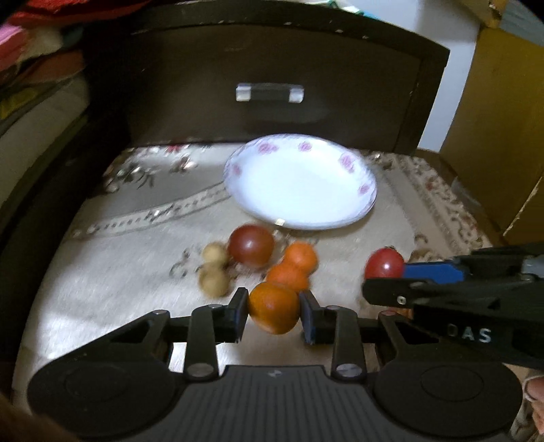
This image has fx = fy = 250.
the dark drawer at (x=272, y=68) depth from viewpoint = 28.5 cm.
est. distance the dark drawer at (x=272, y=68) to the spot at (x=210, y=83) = 8.7 cm.
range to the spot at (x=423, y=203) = 31.6 cm.
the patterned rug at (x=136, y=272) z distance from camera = 21.6 cm.
